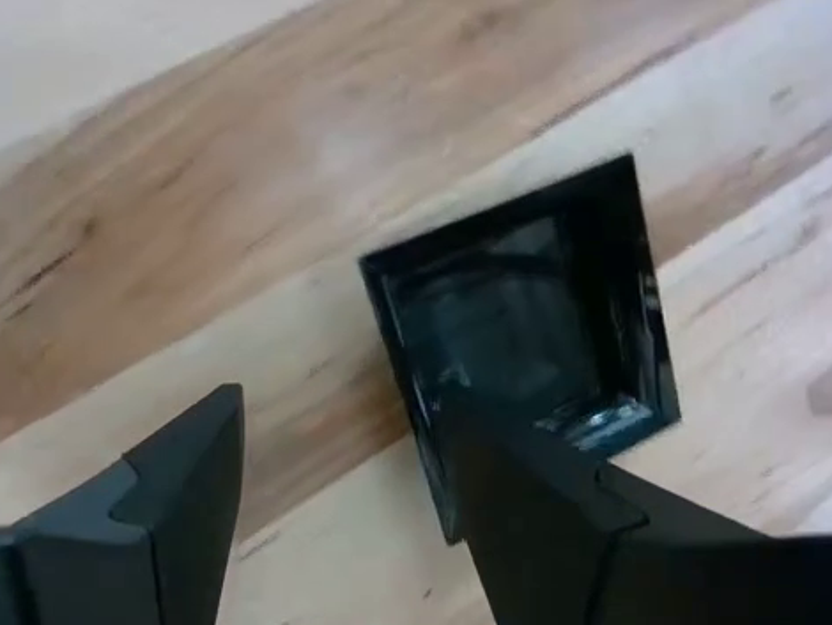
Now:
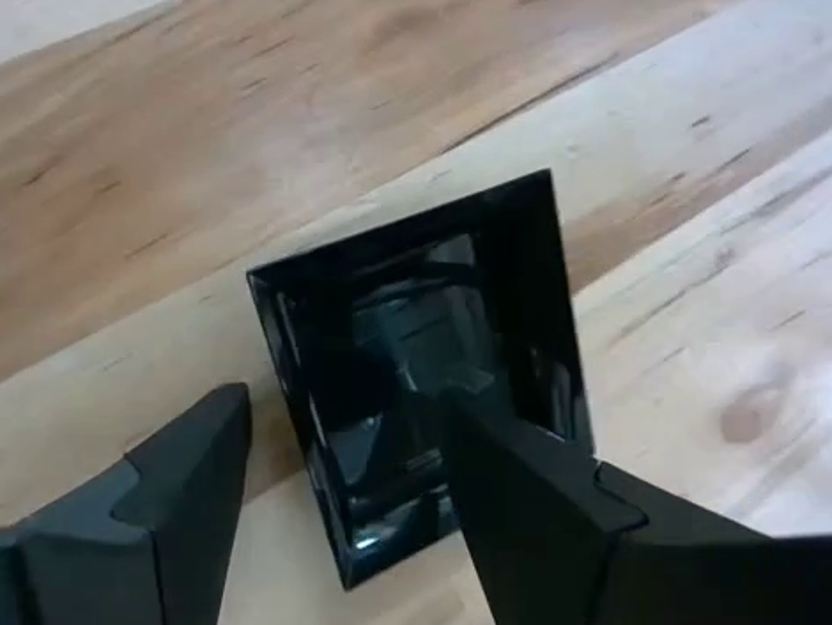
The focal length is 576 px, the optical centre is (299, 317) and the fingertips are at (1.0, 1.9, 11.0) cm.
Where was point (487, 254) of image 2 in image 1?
[572, 234]
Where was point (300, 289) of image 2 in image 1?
[405, 271]
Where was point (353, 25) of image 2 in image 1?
[440, 27]
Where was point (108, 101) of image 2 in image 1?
[226, 112]
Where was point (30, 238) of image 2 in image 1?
[166, 234]
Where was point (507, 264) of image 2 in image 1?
[591, 243]
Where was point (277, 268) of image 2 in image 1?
[384, 253]
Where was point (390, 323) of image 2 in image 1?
[480, 303]
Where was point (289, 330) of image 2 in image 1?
[392, 311]
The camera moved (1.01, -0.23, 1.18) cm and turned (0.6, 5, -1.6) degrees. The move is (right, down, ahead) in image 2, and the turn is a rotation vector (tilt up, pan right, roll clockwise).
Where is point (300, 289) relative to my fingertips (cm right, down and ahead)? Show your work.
Match in image 1: (405, 271)
Lens distortion: small
Without the rotation = (405, 271) rotated by (-0.6, -5, 1.6) degrees = (355, 280)
Parallax in x = 355 - 300 = 55 px
Pixels from centre = 355 - 299 = 56 px
Depth = (focal length × move right - pixels from centre × move ahead) / parallax = (576 × 1.01 - 56 × 1.18) / 55 = (581.76 - 66.08) / 55 = 515.68 / 55 = 9.4 cm
Right of the camera = (x - centre x) × depth / focal length = (300 - 299) × 9.4 / 576 = 0.0 cm
Down from the camera = (y - centre y) × depth / focal length = (289 - 317) × 9.4 / 576 = -0.5 cm
From the fingertips = (right, down, depth) - fingertips = (0.0, -0.5, 9.4) - (1.0, 1.9, 11.0) = (-1.0, -2.4, -1.6) cm
If I closed now, would that point be between the fingertips? no
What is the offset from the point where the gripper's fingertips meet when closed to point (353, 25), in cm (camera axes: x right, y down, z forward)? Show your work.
Match in image 1: (440, 27)
Lens distortion: small
Without the rotation = (440, 27) rotated by (-0.6, -5, 1.6) degrees = (395, 43)
Parallax in x = 395 - 353 = 42 px
Pixels from centre = 395 - 299 = 96 px
Depth = (focal length × move right - pixels from centre × move ahead) / parallax = (576 × 1.01 - 96 × 1.18) / 42 = (581.76 - 113.28) / 42 = 468.48 / 42 = 11.2 cm
Right of the camera = (x - centre x) × depth / focal length = (353 - 299) × 11.2 / 576 = 1.0 cm
Down from the camera = (y - centre y) × depth / focal length = (25 - 317) × 11.2 / 576 = -5.7 cm
From the fingertips = (right, down, depth) - fingertips = (1.0, -5.7, 11.2) - (1.0, 1.9, 11.0) = (0.0, -7.6, 0.2) cm
If I closed now, would that point be between the fingertips? no
